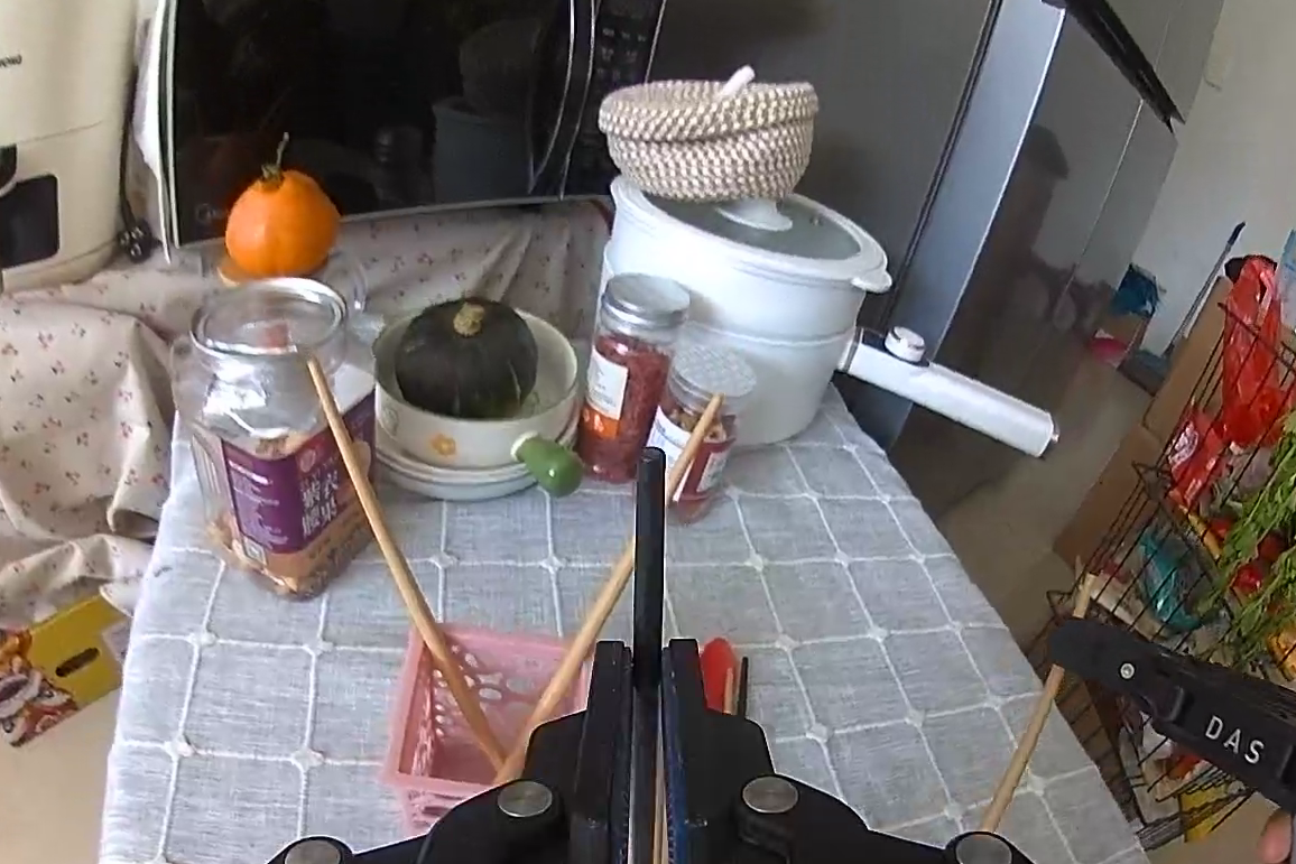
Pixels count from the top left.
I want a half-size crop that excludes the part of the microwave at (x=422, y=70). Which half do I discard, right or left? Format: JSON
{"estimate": "left"}
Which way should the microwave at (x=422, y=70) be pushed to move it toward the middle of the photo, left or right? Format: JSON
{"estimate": "right"}
